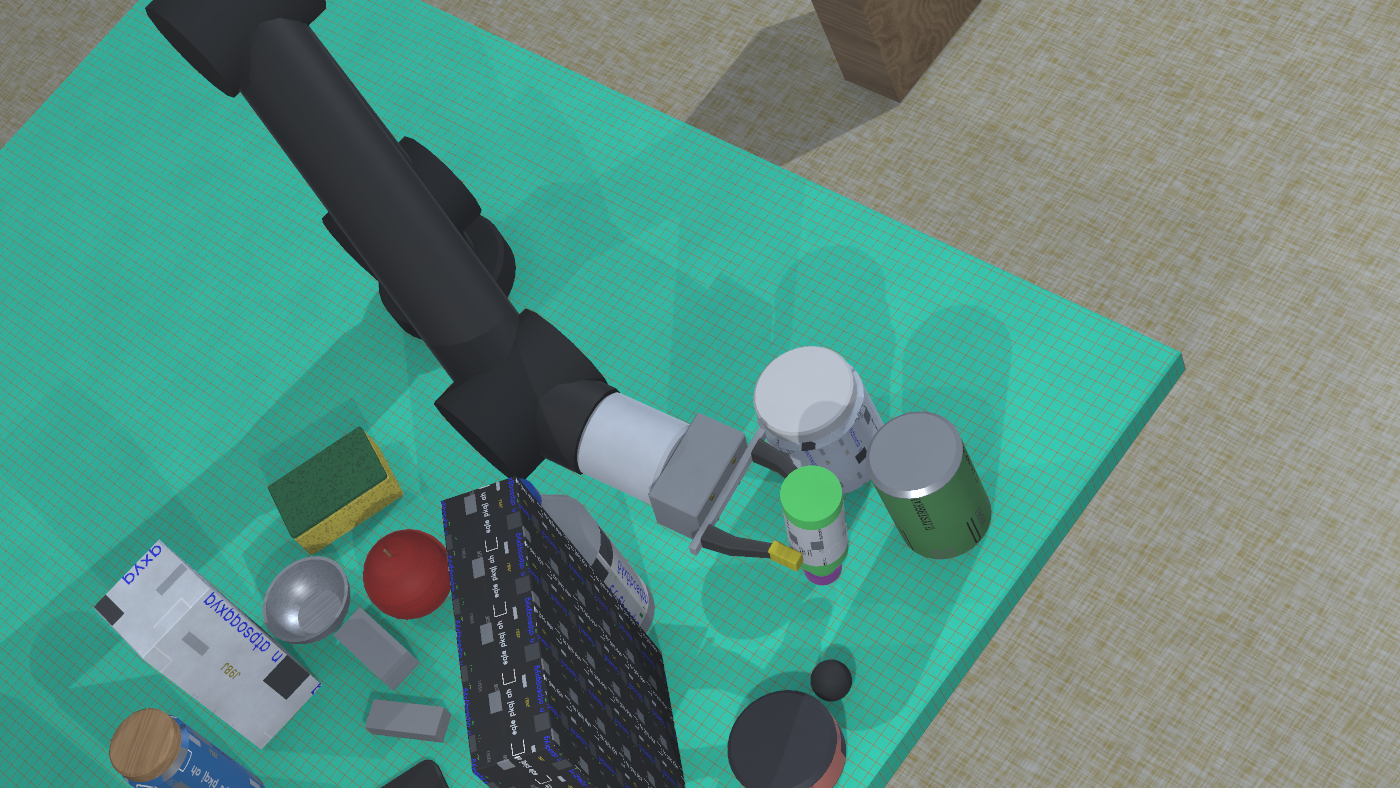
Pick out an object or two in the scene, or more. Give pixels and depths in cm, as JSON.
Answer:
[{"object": "can", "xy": [786, 743], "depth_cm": 158.6}, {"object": "bowl", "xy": [307, 600], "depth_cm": 183.6}]

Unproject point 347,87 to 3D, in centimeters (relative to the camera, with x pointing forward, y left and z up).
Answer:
(166.9, 27.5, 23.9)

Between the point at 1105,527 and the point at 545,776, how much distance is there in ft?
4.40

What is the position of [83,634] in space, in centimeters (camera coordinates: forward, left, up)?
(190.2, 54.8, -21.4)

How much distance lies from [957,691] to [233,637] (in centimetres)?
109.3

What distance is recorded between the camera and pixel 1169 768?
240.2 cm

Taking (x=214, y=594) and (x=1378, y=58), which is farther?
(x=1378, y=58)

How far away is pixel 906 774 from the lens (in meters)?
2.50

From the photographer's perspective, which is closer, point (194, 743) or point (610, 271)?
point (194, 743)

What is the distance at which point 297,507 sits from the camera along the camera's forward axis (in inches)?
72.70

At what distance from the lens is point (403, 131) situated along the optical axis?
2.10 meters

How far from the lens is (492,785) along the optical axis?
54.12 inches

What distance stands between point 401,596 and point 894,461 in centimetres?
43.2

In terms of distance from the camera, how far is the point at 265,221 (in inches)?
82.40

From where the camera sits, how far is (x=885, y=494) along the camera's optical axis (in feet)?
5.21

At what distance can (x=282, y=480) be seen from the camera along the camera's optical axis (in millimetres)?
1867

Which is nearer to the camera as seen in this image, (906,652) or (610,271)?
(906,652)

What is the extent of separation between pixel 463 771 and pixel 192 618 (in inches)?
9.70
